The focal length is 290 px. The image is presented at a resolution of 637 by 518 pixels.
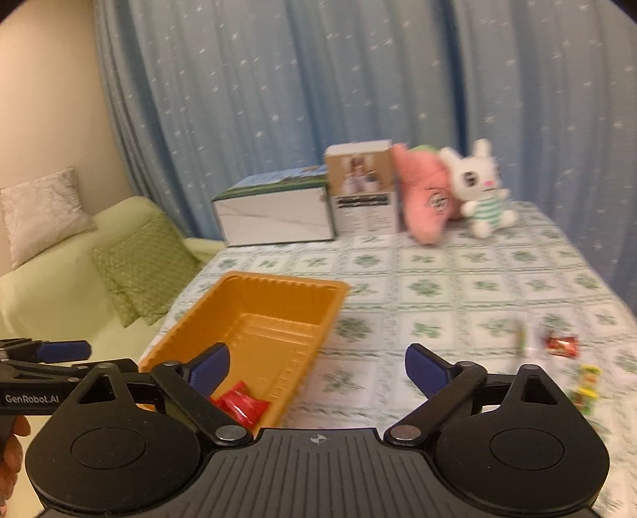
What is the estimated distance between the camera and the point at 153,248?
1.138 m

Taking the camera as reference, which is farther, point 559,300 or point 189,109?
point 189,109

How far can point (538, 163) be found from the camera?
0.600 m

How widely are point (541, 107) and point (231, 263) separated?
2.890 ft

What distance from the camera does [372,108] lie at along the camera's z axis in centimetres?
74.4

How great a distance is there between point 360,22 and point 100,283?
1.373 m

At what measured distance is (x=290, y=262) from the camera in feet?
1.931

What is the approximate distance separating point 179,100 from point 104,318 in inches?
39.72

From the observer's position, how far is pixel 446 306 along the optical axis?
400 mm

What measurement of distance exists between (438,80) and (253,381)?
733 millimetres

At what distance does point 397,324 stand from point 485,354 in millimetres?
129

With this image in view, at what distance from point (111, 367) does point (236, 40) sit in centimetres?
106.0

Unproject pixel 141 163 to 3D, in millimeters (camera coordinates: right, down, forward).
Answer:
(-903, -575, 1254)

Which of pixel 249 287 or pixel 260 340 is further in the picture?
pixel 249 287

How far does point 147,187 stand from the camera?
53.62 inches

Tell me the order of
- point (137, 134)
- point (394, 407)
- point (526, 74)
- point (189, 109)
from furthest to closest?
point (137, 134), point (189, 109), point (526, 74), point (394, 407)

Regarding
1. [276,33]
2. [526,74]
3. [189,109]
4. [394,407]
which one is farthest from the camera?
[189,109]

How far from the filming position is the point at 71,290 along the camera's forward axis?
93.5 centimetres

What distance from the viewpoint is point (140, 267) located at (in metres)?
1.080

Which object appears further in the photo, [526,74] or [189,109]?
[189,109]

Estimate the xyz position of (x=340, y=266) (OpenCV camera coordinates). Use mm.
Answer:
(41, -18, 544)

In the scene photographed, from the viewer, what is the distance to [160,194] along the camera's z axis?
1.332 metres

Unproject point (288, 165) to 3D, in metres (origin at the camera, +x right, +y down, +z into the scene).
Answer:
(-0.098, -0.370, 0.948)
